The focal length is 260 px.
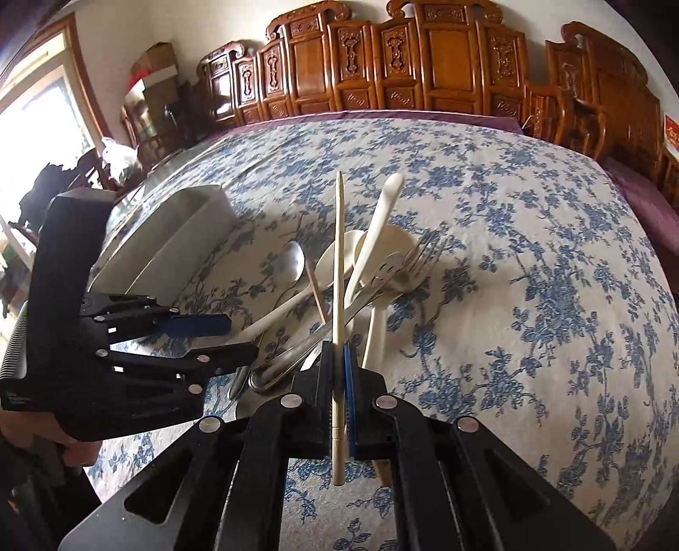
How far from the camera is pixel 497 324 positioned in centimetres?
16.3

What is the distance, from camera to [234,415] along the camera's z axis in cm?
15.7

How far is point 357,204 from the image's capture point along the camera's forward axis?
11.32 inches

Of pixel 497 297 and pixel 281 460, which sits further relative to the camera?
pixel 497 297

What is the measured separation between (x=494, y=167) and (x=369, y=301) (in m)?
0.305

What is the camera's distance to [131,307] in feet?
0.499

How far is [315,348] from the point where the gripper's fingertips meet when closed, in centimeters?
5.1

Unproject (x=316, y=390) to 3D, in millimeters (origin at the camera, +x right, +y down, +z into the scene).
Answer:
(-8, 37, 88)

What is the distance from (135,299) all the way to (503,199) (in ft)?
1.261

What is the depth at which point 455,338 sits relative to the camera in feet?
0.542

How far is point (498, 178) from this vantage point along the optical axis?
0.284 m

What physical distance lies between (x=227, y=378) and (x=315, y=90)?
1416 millimetres

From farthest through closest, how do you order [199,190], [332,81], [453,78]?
[332,81], [453,78], [199,190]

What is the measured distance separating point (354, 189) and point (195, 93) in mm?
2024

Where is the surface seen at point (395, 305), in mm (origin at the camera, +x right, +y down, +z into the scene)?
(43, 15, 193)

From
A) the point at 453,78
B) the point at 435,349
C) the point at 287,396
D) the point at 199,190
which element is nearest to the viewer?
the point at 287,396

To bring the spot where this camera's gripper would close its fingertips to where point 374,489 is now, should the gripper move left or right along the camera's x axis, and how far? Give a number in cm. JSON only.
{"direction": "right", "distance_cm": 1.9}

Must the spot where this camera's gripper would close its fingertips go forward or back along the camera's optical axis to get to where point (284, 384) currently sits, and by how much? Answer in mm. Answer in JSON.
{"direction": "forward", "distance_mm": 37}

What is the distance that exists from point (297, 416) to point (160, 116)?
7.173 ft

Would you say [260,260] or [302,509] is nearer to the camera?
[302,509]

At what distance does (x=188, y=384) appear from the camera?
11.3 cm

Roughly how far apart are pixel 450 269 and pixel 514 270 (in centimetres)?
6.1

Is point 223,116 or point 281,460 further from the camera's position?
point 223,116

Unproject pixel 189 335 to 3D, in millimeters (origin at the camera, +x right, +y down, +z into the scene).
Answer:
(-115, 38, 176)

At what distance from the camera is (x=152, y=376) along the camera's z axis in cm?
10.7

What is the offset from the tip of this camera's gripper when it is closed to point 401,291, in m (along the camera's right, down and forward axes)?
(0.045, -0.032, 0.059)

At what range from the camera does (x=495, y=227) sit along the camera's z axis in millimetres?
226
